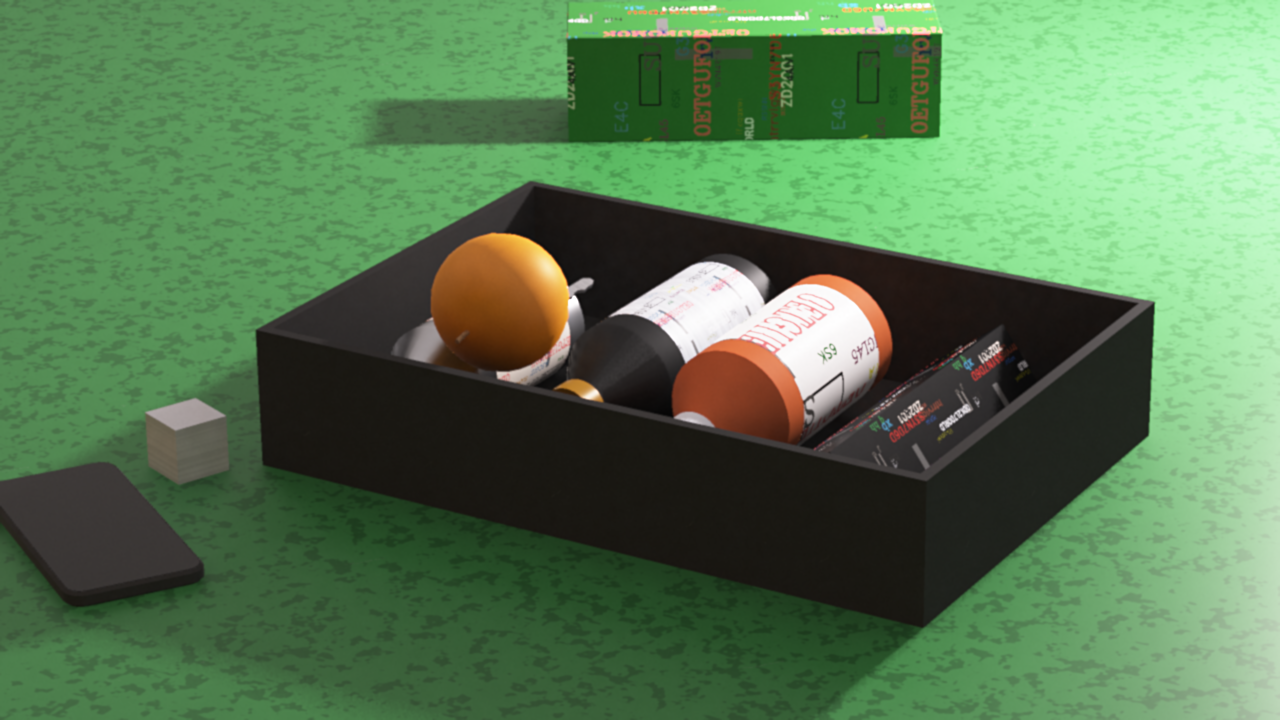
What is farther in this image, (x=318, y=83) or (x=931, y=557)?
(x=318, y=83)

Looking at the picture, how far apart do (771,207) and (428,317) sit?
327 mm

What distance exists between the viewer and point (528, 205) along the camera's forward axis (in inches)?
81.62

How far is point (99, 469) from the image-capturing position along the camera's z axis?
6.170 feet

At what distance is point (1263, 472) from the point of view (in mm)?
1884

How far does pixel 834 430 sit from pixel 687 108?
0.483 meters

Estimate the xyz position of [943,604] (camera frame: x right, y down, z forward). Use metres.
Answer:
(0.142, 0.115, 1.738)

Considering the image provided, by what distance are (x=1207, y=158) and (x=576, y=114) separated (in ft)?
1.316

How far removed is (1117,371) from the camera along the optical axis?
6.145 ft

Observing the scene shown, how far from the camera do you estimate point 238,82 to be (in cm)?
249.7

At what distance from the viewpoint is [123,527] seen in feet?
5.955

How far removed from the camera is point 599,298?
2.077 meters

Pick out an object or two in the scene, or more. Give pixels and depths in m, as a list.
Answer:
- phone (95, 535): 1.807 m
- box (753, 70): 2.358 m

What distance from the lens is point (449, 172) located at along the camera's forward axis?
7.622 ft

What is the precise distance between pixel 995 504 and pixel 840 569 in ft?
0.288

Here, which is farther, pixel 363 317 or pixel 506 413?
pixel 363 317

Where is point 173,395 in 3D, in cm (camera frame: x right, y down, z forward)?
(-25.1, 1.9, 199.1)

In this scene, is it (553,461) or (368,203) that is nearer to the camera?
(553,461)
